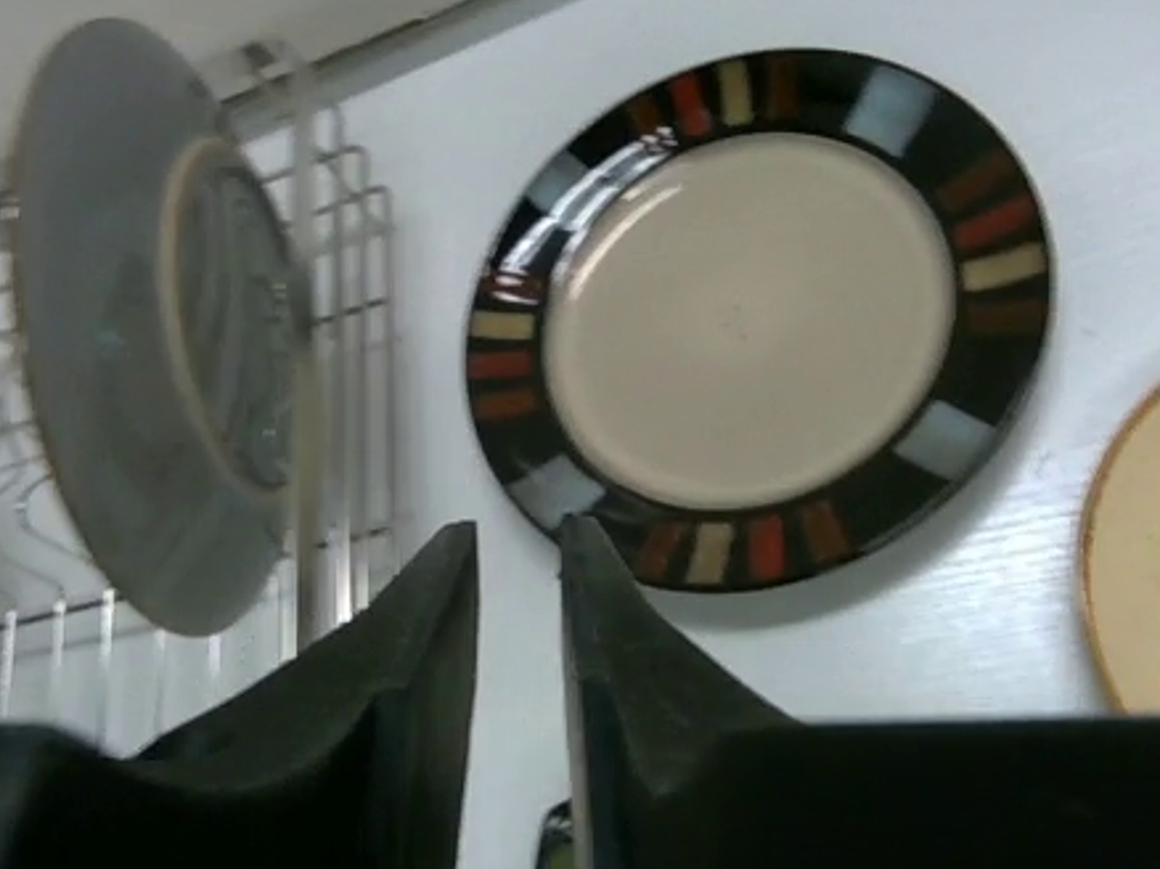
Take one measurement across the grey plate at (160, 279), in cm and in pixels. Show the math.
Real span ~ 20.3 cm
Opposite edges: (122, 22), (209, 631)
Span in pixels = sqrt((209 - 122)**2 + (631 - 22)**2) = 615 px
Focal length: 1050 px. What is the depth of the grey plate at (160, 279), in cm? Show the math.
Depth = focal length * real span / span in pixels = 1050 * 20.3 / 615 = 34.7 cm
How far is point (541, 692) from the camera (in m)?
0.391
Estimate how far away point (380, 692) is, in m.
0.085
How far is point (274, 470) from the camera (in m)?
0.379
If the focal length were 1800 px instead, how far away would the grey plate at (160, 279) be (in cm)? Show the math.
Depth = focal length * real span / span in pixels = 1800 * 20.3 / 615 = 59.4 cm
